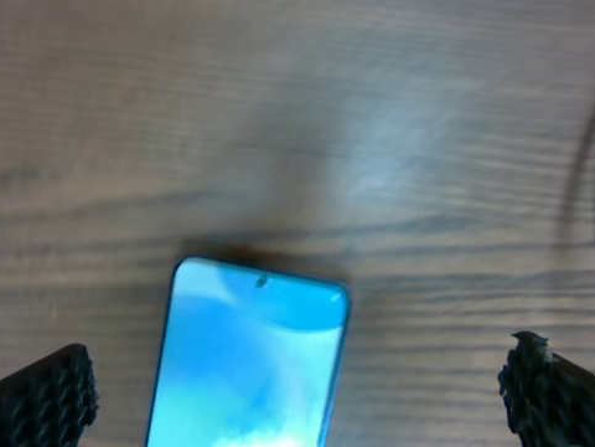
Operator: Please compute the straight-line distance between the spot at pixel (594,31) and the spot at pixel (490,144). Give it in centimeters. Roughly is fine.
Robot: 6 cm.
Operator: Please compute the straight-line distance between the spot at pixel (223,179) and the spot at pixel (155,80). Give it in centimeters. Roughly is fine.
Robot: 5 cm.
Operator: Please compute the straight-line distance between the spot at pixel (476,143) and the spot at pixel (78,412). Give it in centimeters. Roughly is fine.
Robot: 17 cm.
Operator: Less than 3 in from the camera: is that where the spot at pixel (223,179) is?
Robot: No.
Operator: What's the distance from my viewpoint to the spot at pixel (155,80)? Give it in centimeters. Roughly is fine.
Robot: 17 cm.
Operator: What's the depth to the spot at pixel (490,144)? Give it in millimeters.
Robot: 170 mm.
